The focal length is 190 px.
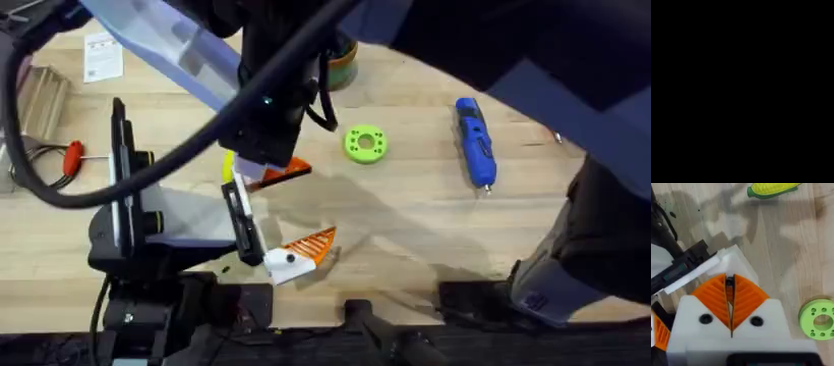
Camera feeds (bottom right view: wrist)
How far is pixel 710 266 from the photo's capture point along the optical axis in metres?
0.183

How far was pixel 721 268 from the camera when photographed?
0.192 m

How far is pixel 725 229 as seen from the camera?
0.360 metres

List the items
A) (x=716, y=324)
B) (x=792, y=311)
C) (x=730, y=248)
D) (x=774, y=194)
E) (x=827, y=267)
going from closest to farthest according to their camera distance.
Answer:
(x=716, y=324) → (x=730, y=248) → (x=774, y=194) → (x=827, y=267) → (x=792, y=311)

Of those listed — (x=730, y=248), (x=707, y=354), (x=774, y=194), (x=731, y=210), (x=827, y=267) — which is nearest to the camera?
(x=707, y=354)

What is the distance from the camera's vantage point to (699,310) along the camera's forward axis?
5.70 inches

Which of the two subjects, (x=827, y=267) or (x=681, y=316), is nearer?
(x=681, y=316)

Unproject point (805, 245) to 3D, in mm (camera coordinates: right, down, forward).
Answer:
(118, -54, 361)

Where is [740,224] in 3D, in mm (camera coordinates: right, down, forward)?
(-4, -95, 355)

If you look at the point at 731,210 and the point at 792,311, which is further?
the point at 792,311

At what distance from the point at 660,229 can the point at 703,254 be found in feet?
0.180

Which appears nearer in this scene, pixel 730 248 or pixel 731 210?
pixel 730 248

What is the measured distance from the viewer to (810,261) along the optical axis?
14.58 inches

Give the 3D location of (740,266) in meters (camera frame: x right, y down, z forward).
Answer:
(-0.003, -0.009, 0.194)

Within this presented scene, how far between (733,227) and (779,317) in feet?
0.821

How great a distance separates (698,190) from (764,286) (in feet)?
0.749

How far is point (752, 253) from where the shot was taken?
1.221ft

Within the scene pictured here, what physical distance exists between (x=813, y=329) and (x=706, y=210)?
0.321 metres

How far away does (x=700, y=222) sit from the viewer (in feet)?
1.175

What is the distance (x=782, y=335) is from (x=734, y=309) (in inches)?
1.85

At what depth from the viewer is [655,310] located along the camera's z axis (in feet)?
0.770

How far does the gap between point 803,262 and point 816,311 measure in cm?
10.2

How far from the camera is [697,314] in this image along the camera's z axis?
0.140m
